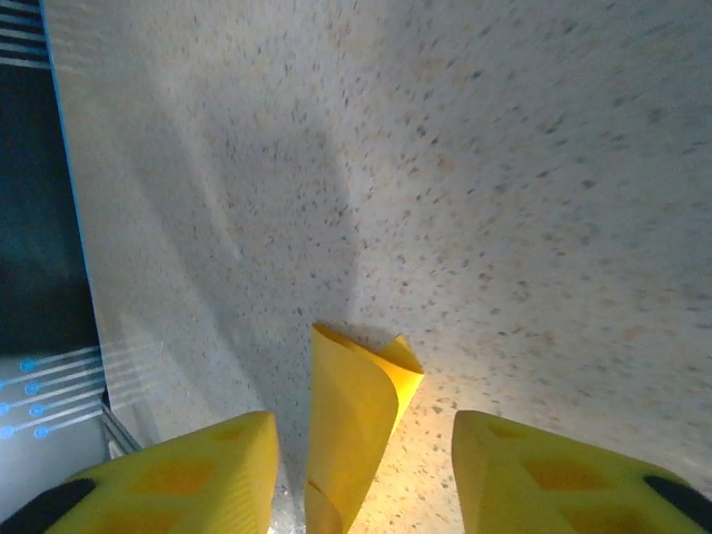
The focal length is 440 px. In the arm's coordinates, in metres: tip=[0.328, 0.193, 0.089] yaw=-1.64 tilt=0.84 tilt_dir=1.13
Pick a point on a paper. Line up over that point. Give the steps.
Paper: at (362, 388)
Where the gripper would land: (533, 341)
Gap right in the image: about -0.078 m
Gap up in the image: about -0.042 m
Image right, in the arm's axes = (cos(yaw), sin(yaw)) = (cos(-1.64), sin(-1.64)) = (-0.069, -0.998)
Image up, in the arm's axes = (-sin(yaw), cos(yaw)) = (0.998, -0.069)
Move = gap right * image right + gap up * image up = -0.078 * (-0.069, -0.998) + (-0.042) * (0.998, -0.069) = (-0.037, 0.081) m
Target = tip + move = (0.328, 0.193) + (-0.037, 0.081) = (0.291, 0.274) m
Distance to move = sqrt((-0.037)^2 + 0.081^2) = 0.089 m
Lined up to begin with (within 0.02 m)? 0.089 >= 0.02, so no
